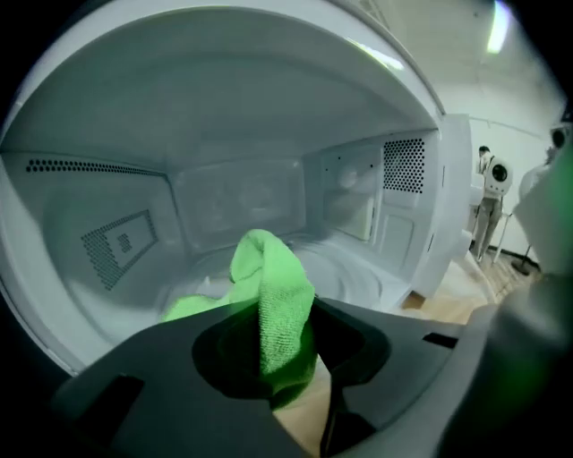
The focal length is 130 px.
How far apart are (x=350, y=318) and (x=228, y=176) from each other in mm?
284

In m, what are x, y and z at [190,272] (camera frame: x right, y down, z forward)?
(-0.171, 0.075, 0.201)

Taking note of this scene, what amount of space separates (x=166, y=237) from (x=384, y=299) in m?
0.337

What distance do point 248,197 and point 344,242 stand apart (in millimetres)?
213

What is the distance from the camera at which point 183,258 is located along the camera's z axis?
8.51 inches

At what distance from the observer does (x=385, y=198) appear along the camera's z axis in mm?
147

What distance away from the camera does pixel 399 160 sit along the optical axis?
11.8cm

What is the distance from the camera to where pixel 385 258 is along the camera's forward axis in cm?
16.2

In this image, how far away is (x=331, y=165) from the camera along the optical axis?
0.725 feet

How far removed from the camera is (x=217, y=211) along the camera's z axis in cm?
25.8

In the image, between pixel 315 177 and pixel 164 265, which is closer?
pixel 164 265

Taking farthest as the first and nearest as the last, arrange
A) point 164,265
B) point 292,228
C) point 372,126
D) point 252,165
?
point 292,228 → point 252,165 → point 164,265 → point 372,126

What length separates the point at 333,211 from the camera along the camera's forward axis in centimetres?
24.8

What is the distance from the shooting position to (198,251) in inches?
10.14

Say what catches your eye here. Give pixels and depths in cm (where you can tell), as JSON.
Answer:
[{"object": "plate", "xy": [363, 279], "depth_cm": 16.0}, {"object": "cloth", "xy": [268, 267]}]

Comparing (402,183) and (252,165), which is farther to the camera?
(252,165)

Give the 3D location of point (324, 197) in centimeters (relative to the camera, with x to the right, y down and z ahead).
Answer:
(7.3, -6.6, 26.3)

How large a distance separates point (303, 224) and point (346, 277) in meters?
0.201
